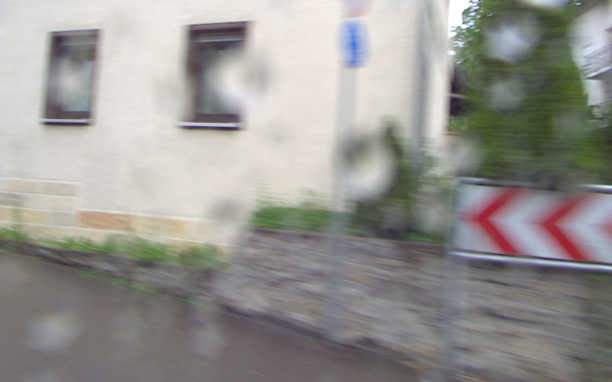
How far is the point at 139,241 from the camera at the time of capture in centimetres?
614

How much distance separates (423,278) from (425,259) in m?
0.16

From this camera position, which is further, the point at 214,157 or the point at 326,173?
the point at 214,157

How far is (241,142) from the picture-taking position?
576 centimetres

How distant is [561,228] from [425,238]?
3.46 feet

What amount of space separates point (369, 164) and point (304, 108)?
977 mm

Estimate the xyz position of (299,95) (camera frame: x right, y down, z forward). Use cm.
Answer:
(-7, -105, 555)

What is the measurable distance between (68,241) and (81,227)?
0.29 meters

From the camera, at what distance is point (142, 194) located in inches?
243

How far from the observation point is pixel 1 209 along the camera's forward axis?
6947mm

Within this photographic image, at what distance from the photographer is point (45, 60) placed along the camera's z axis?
685 centimetres

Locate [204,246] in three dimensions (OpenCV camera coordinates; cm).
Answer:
(-121, 63, 581)

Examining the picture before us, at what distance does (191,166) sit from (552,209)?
158 inches

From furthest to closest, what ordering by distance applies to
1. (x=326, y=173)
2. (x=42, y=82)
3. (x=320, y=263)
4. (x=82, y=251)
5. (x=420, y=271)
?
(x=42, y=82) > (x=82, y=251) > (x=326, y=173) > (x=320, y=263) > (x=420, y=271)

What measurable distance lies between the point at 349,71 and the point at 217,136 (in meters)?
2.19

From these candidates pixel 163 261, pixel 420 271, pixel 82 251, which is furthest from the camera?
pixel 82 251

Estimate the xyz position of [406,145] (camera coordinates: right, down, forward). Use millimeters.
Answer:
(1058, -460, 5117)

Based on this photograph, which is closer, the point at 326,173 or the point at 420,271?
the point at 420,271

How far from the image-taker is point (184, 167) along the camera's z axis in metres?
6.01

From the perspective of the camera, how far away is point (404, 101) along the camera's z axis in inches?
203

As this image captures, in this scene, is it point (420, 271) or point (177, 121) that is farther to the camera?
point (177, 121)

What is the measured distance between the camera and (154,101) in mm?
6202

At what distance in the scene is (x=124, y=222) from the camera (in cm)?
622
